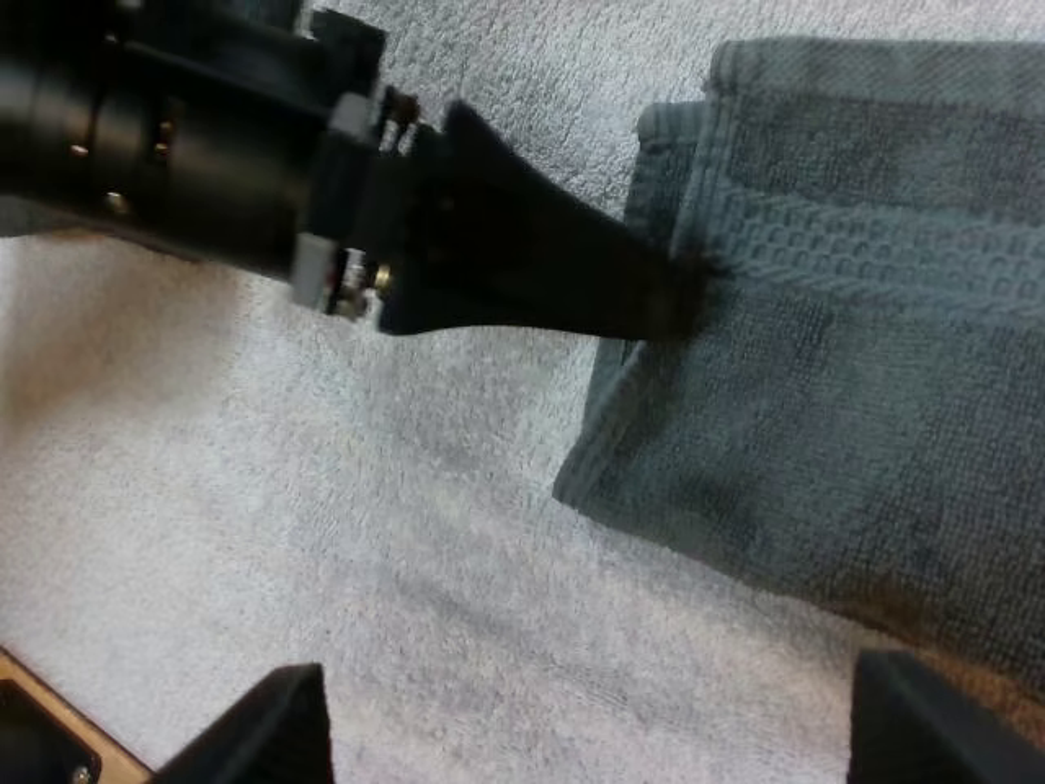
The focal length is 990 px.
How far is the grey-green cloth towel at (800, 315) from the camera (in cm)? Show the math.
Real size ≈ 15.7 cm
Edge pixels: (800, 40), (800, 596)
Apparent size = 596 − 40 = 556 px
Distance = focal length × real size ÷ apparent size = 990 × 15.7 ÷ 556 = 28.0 cm
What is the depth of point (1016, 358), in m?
0.254
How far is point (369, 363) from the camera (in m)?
0.366
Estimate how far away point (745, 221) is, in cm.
29.1
